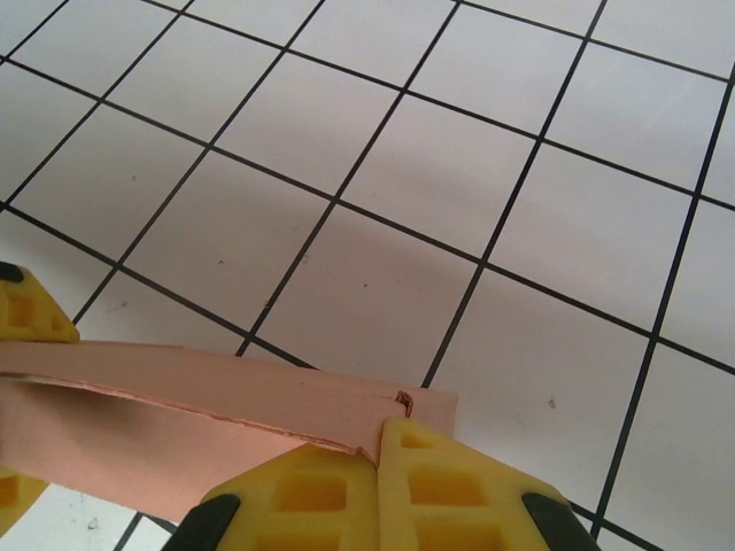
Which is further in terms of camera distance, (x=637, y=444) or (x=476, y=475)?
(x=637, y=444)

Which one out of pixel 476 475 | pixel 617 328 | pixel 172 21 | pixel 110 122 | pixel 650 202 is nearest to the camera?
pixel 476 475

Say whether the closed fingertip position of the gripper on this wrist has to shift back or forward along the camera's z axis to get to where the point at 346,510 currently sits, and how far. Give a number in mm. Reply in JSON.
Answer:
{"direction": "back", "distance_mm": 32}

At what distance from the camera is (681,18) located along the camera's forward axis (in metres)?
0.33

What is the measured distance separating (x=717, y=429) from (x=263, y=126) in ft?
1.05

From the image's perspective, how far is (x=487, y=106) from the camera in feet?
1.02

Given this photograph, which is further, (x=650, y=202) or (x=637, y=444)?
(x=650, y=202)

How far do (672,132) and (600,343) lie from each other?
15.8 cm

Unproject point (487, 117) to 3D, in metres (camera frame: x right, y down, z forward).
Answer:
(0.082, -0.111, 0.307)

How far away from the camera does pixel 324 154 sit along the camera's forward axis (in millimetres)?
303

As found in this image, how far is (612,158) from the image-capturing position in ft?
0.95

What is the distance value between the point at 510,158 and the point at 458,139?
0.04m

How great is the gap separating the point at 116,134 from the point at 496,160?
0.27 m

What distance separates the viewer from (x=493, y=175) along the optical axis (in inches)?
11.41

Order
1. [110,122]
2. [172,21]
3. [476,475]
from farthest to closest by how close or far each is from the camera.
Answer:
[172,21] > [110,122] > [476,475]

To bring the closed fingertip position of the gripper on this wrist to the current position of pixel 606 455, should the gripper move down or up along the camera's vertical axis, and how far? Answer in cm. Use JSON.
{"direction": "down", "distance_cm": 5.3}

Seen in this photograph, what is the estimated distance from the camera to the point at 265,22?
355 mm

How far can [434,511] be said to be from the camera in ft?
0.20

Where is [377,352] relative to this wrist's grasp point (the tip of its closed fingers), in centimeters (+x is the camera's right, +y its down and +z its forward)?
(0.3, 0.6, 15.8)

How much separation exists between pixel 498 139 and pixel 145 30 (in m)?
0.29

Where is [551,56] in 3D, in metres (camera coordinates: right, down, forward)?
(0.133, -0.161, 0.325)

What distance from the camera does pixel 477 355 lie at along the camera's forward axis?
0.25m

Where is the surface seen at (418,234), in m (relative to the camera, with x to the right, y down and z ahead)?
(0.031, -0.028, 0.277)

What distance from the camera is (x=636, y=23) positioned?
0.33m

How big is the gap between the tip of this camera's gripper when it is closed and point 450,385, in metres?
0.16

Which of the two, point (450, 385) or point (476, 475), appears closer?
point (476, 475)

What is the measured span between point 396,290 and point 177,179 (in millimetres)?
166
